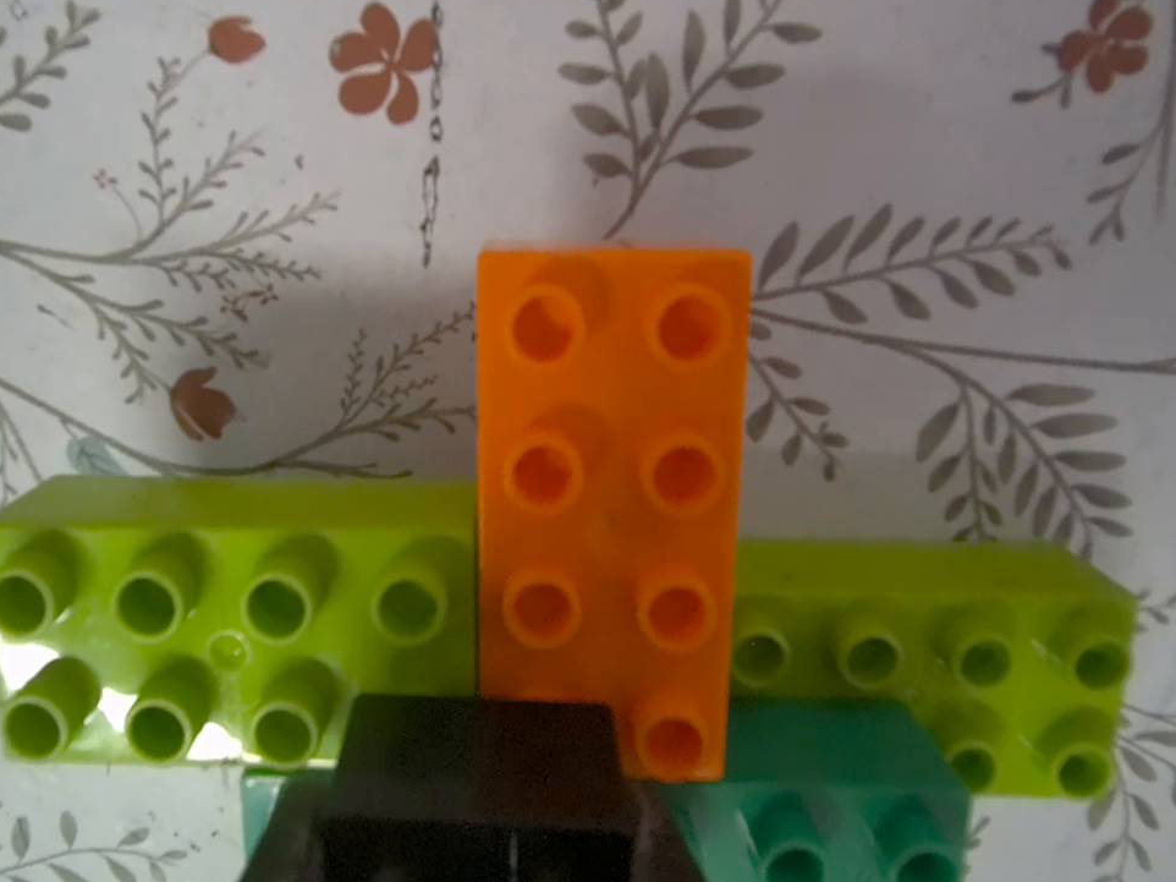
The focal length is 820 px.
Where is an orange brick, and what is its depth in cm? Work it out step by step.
Pixel: (610, 333)
Endpoints: (478, 509), (736, 516)
Size in pixels = sqrt((736 - 478)**2 + (516 - 509)**2) = 258 px
Actual size ~ 3.1 cm
Depth = focal length * actual size / size in pixels = 820 * 3.1 / 258 = 9.9 cm
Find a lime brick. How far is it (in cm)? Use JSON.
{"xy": [194, 608], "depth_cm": 10.7}
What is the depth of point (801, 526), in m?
0.140
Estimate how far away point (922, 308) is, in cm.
13.2
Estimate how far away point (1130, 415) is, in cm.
13.4
